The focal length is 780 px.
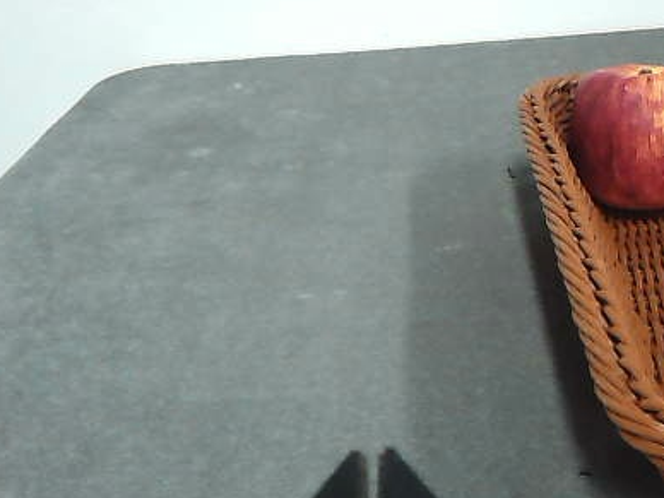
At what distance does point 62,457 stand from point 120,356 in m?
0.060

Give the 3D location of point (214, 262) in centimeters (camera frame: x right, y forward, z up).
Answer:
(-6.2, 41.5, -0.7)

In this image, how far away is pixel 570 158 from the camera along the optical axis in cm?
38.7

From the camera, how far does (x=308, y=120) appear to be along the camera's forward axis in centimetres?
58.2

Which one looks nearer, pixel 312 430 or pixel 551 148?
pixel 312 430

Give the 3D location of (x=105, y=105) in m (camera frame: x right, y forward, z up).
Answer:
(-0.190, 0.674, 0.120)

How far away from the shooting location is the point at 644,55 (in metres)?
0.625

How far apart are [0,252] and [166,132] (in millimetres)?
181

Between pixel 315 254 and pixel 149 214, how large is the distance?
0.391 feet

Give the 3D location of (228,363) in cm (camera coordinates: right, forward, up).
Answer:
(-4.5, 33.8, -5.0)

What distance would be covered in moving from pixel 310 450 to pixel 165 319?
0.119 metres

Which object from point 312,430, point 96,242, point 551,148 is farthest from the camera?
point 96,242

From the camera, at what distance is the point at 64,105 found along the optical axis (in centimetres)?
75.5

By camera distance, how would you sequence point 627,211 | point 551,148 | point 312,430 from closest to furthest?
1. point 312,430
2. point 551,148
3. point 627,211

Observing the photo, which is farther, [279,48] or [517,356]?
[279,48]

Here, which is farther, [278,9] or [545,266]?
[278,9]

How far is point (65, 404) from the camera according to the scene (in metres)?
0.327

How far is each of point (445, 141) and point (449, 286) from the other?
17.7 cm

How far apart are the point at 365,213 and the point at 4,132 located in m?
0.472

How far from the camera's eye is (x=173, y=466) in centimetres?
28.9

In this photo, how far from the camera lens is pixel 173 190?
0.498 meters

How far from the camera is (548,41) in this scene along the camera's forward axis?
2.242 ft

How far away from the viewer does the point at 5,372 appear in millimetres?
351
